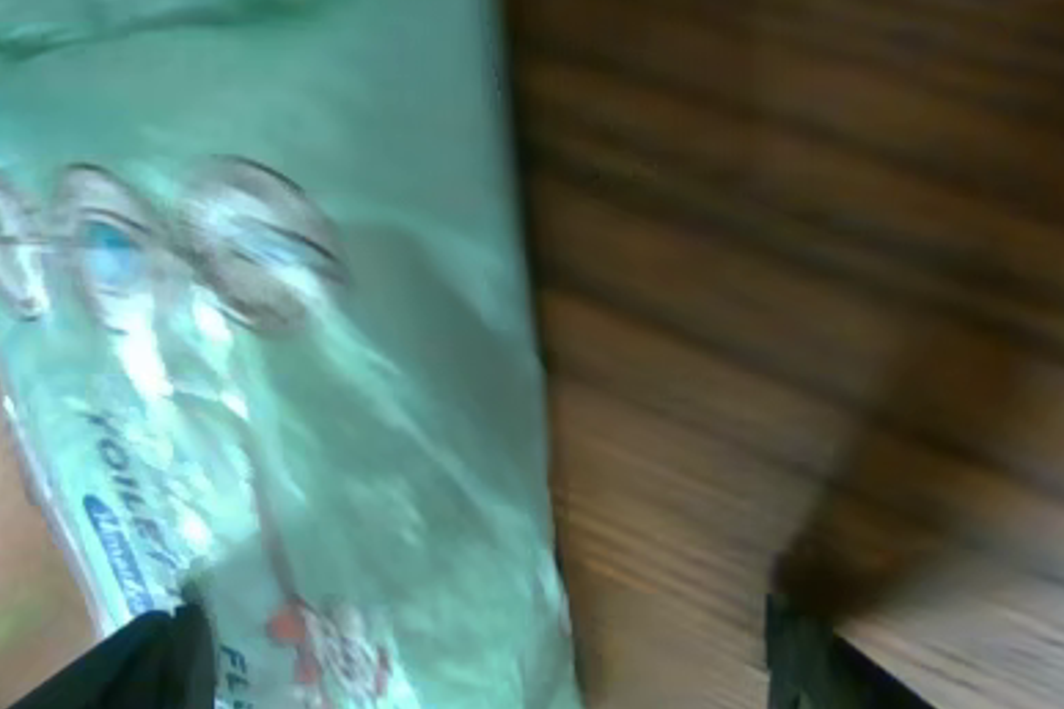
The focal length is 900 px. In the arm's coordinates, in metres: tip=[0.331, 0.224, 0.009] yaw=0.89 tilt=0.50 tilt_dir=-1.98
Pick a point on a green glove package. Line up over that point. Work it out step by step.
Green glove package: at (196, 81)
Going straight down, the gripper lands at: (473, 663)
Gap right in the image ~ -0.027 m
Gap up in the image ~ 0.058 m
Image right, in the arm's axes = (cos(yaw), sin(yaw)) = (cos(0.89), sin(0.89)) = (0.629, 0.777)
Image up, in the arm's axes = (-sin(yaw), cos(yaw)) = (-0.777, 0.629)
Move = gap right * image right + gap up * image up = -0.027 * (0.629, 0.777) + 0.058 * (-0.777, 0.629) = (-0.062, 0.016) m
New position = tip + move = (0.331, 0.224) + (-0.062, 0.016) = (0.269, 0.240) m
Distance to move = sqrt((-0.062)**2 + 0.016**2) = 0.064 m
Lined up to begin with (within 0.02 m)? 0.064 >= 0.02, so no
